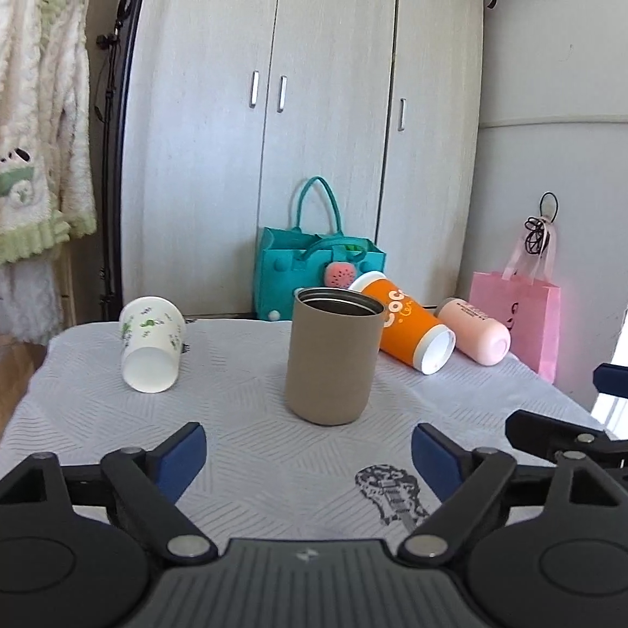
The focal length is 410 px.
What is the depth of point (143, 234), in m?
0.93
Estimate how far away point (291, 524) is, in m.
0.23
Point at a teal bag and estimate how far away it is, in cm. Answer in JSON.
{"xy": [292, 260], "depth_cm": 87.7}
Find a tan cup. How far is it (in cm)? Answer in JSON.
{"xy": [337, 326], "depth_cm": 30.6}
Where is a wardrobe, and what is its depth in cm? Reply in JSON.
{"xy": [246, 98], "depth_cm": 88.5}
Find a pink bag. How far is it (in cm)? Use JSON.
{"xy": [526, 304], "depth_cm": 93.4}
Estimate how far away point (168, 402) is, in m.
0.35
